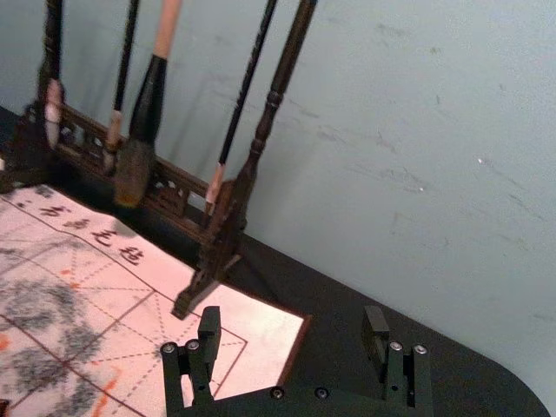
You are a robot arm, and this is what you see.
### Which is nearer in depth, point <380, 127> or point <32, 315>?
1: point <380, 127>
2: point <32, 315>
2: point <32, 315>

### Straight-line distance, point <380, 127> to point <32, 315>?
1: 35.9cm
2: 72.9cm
1: 35.9cm

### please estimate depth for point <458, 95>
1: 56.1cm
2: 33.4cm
2: 33.4cm

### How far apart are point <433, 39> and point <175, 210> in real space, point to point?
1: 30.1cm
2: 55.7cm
1: 30.1cm

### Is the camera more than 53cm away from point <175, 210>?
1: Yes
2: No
2: No

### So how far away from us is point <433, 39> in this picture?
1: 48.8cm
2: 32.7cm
2: 32.7cm

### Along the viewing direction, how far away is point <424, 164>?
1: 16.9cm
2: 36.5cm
2: 36.5cm

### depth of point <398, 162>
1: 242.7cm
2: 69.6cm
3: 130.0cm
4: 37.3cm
4: 37.3cm

